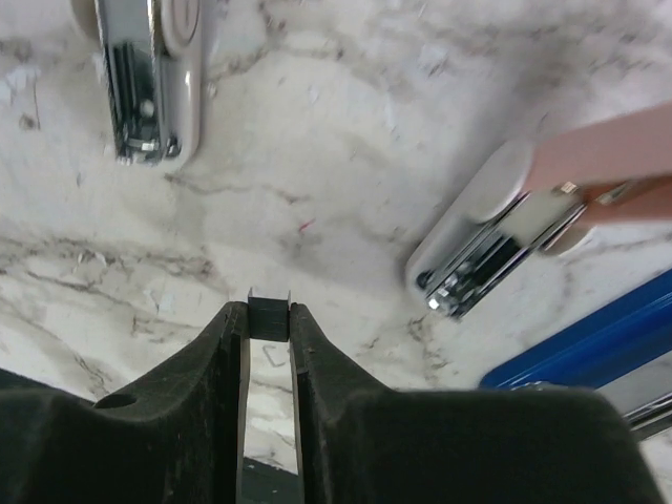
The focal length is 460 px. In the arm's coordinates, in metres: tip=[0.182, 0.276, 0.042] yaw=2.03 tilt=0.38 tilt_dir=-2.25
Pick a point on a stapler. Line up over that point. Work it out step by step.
Stapler: at (150, 28)
Going straight down, the gripper lands at: (270, 309)
Offset right in the image ≈ -0.029 m
Offset up in the image ≈ 0.084 m
Image right, in the arm's axes = (cos(yaw), sin(yaw)) = (cos(2.03), sin(2.03)) = (-0.443, 0.896)
Image up, in the arm's axes = (-sin(yaw), cos(yaw)) = (-0.896, -0.443)
Move = offset right × image right + offset up × image up = -0.029 × (-0.443, 0.896) + 0.084 × (-0.896, -0.443) = (-0.062, -0.063) m
Target = tip + move = (0.182, 0.276) + (-0.062, -0.063) = (0.120, 0.213) m
Distance to move = √((-0.062)² + (-0.063)²) = 0.088 m
Lined up before moving (within 0.02 m)? 0.088 ≥ 0.02, so no
